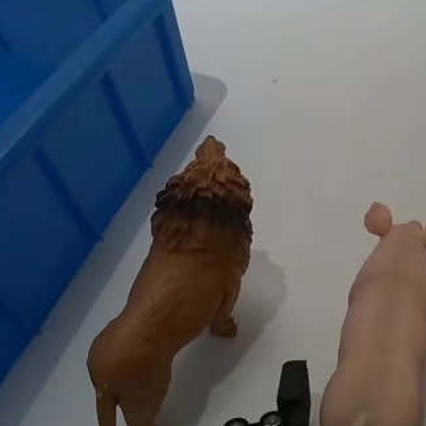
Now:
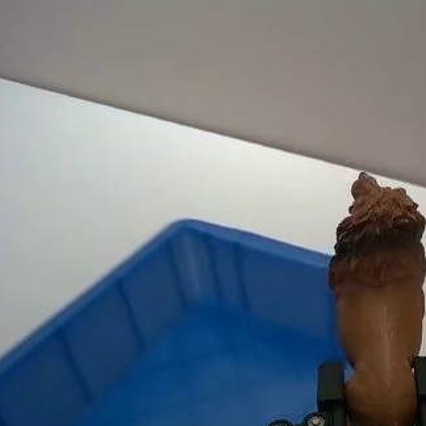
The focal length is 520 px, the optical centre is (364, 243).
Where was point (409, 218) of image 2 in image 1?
moved
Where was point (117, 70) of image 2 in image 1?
out of view
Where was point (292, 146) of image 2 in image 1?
out of view
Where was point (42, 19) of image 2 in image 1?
out of view
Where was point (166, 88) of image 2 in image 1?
out of view
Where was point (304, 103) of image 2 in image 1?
out of view
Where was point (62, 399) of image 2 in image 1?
out of view
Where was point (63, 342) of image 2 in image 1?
out of view
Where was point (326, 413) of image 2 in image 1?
on the gripper
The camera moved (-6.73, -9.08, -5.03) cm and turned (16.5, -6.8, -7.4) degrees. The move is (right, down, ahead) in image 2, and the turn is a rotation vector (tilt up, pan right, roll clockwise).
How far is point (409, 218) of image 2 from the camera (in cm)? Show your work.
Same point in image 1: it moved, so can't triangulate
Estimated depth ≈ 16.9 cm
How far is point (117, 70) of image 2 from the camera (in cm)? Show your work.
Same point in image 1: out of view, so can't triangulate
Estimated depth ≈ 67.4 cm
